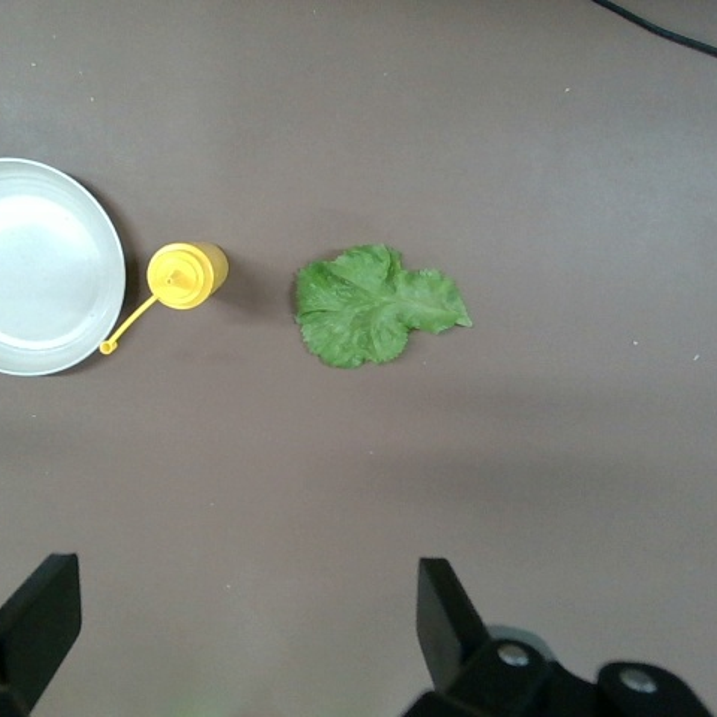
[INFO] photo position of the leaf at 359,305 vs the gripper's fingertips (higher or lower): higher
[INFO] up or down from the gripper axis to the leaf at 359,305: up
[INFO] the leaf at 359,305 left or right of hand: right
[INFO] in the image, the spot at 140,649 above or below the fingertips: below
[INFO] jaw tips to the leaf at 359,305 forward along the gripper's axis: 0.395 m
